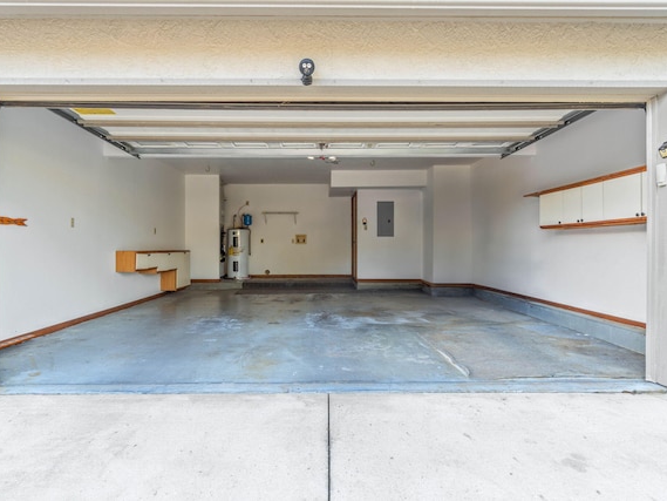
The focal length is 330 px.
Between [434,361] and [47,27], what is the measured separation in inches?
135

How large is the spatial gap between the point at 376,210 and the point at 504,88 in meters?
5.50

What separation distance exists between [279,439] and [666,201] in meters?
2.69

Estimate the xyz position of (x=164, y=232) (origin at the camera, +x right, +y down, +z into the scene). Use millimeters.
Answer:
(-3268, -339, 6199)

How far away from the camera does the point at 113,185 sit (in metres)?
4.54

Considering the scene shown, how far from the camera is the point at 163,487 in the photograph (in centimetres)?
123

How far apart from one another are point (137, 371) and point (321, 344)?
152 centimetres

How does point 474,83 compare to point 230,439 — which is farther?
point 474,83

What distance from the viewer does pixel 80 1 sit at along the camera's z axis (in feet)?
5.55

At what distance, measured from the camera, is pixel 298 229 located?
892 centimetres

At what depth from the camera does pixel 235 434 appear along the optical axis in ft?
5.19

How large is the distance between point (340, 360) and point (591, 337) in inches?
107

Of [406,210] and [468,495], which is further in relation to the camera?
[406,210]

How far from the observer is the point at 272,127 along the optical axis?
3.43 m

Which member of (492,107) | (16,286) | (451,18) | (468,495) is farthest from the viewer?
(16,286)

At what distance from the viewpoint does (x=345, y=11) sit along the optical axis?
1786 mm

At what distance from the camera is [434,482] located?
4.23 ft

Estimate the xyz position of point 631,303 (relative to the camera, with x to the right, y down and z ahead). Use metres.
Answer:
(2.77, 0.49, 3.12)

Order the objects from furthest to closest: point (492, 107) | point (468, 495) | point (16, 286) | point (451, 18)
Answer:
point (16, 286), point (492, 107), point (451, 18), point (468, 495)

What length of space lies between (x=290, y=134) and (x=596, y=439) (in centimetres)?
345

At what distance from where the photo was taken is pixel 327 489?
125 centimetres

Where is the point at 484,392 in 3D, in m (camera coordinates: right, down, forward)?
(0.95, 0.89, 2.07)

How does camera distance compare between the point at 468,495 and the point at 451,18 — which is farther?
the point at 451,18
